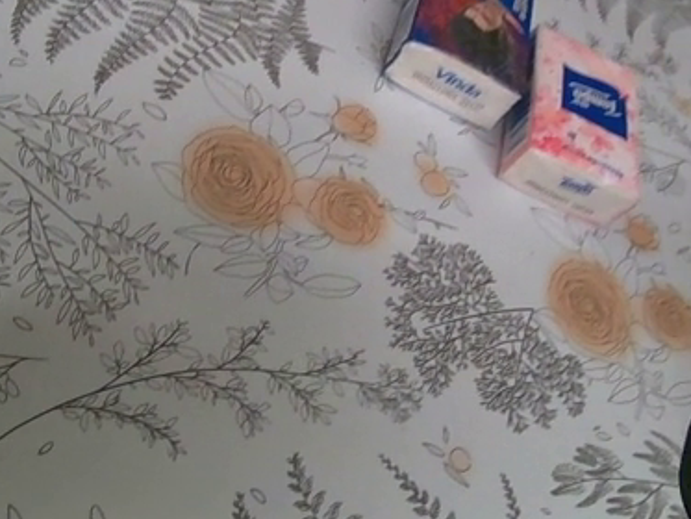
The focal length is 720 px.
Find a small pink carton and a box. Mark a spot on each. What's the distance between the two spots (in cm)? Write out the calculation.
Small pink carton: pixel (571, 136), depth: about 28.3 cm
Box: pixel (460, 52), depth: about 28.1 cm
Offset in the image plane: about 5.5 cm
Depth offset = 28.3 - 28.1 = 0.2 cm
Total distance = sqrt(offset in the image plane^2 + depth offset^2) = sqrt(5.5^2 + 0.2^2) = 5.5 cm
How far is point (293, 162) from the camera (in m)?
0.26
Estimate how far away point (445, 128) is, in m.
0.30
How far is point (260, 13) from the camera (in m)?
0.29
